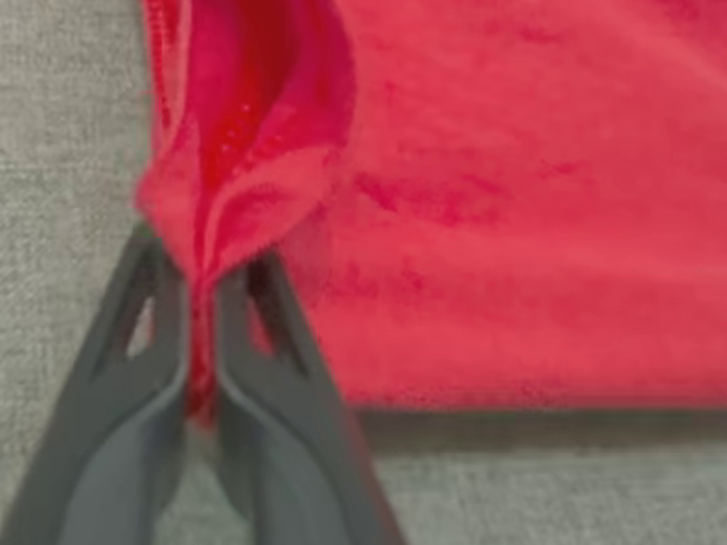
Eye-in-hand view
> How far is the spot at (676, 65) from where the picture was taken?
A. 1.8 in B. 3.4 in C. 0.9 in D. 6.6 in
D. 6.6 in
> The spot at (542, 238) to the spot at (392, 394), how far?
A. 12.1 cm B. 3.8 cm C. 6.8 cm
B. 3.8 cm
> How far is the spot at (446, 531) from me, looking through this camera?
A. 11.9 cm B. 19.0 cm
A. 11.9 cm
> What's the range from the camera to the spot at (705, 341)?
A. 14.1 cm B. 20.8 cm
A. 14.1 cm
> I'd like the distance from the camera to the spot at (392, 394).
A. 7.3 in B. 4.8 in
B. 4.8 in
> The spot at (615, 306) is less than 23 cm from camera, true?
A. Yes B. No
A. Yes
